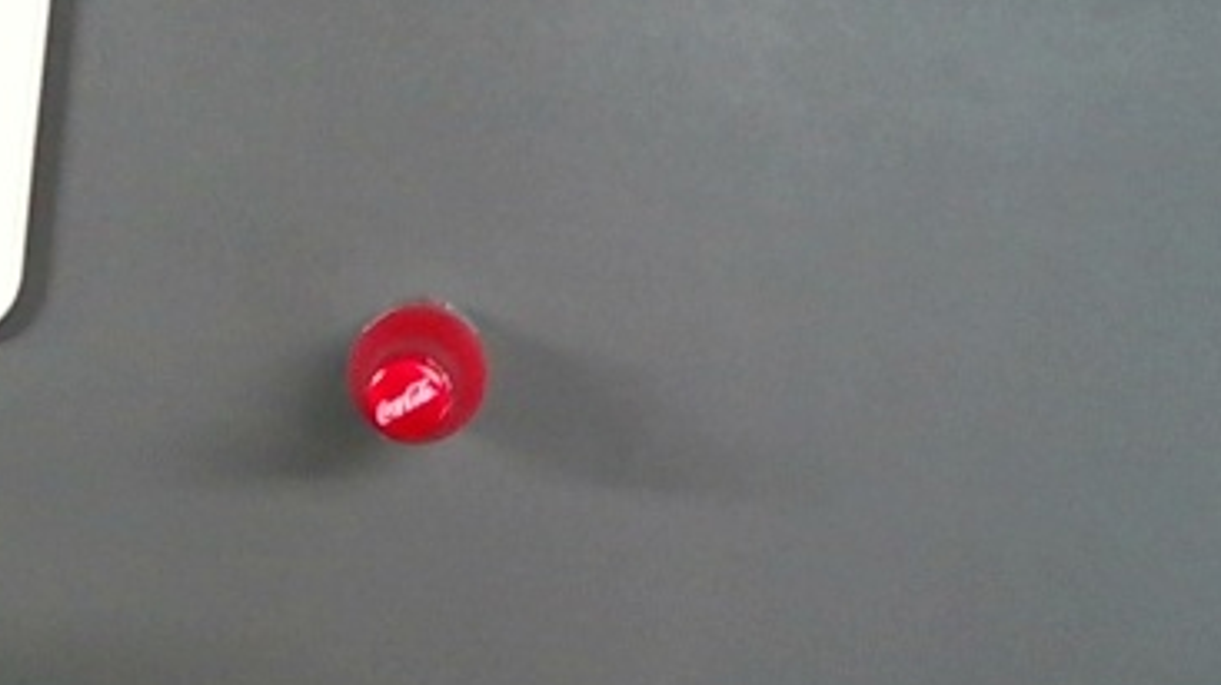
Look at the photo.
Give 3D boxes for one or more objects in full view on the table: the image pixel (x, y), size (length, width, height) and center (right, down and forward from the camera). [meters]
red bottle: [417, 374], [0.048, 0.047, 0.135], [-0.074, 0.009, 0.506] m

